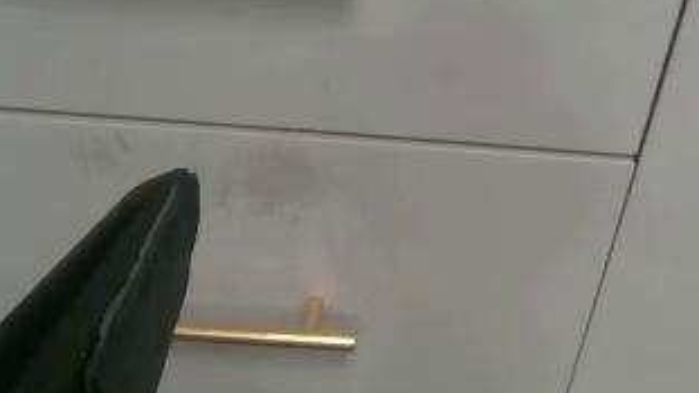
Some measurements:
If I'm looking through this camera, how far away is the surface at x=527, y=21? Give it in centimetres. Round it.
29 centimetres
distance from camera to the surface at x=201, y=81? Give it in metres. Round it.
0.32 metres
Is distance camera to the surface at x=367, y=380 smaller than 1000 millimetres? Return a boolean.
True
